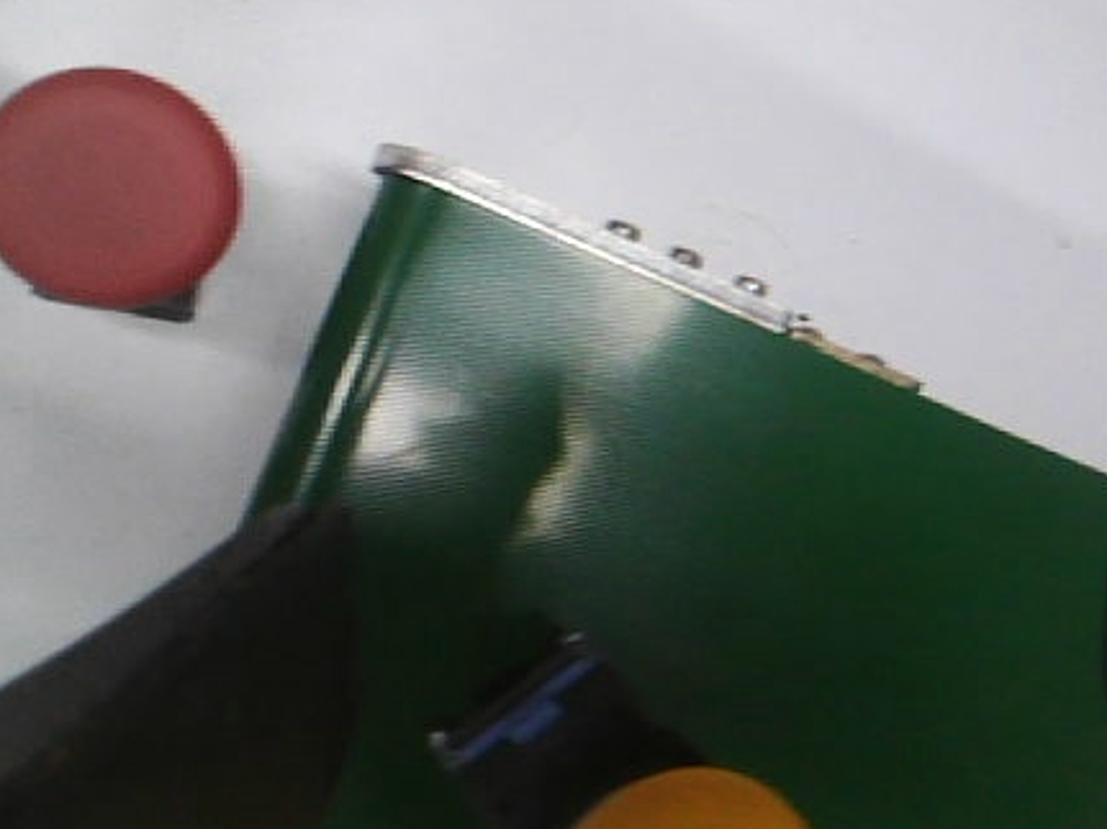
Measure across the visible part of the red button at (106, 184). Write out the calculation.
Physical span ≈ 3.7 cm
Edge pixels: (106, 70), (106, 306)
Span in pixels = 306 − 70 = 236 px
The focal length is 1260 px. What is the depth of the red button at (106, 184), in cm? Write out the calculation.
Distance = focal length × physical span ÷ span in pixels = 1260 × 3.7 ÷ 236 = 19.8 cm
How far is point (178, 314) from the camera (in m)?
0.248
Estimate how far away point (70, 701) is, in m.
0.075
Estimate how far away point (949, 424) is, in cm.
25.6
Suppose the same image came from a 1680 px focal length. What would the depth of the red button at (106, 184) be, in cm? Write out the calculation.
Distance = focal length × physical span ÷ span in pixels = 1680 × 3.7 ÷ 236 = 26.3 cm
